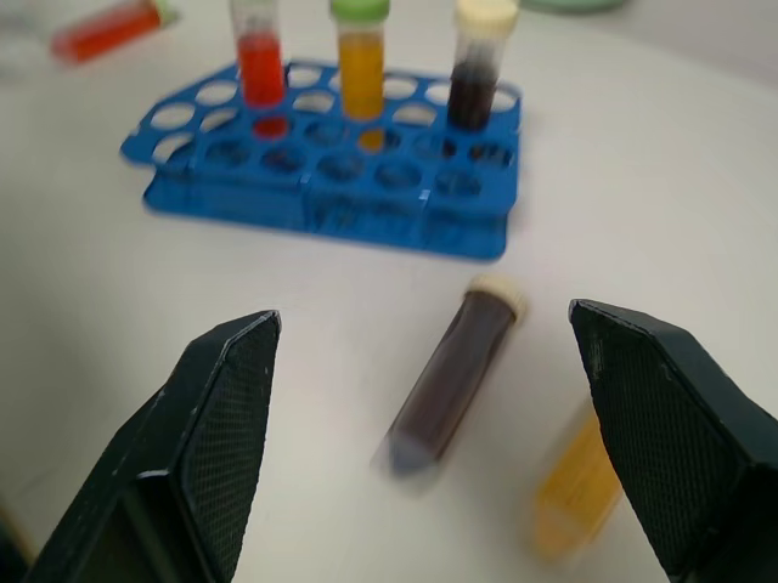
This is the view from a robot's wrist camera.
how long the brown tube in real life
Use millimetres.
My estimate is 114 millimeters.

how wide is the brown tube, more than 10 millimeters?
Yes

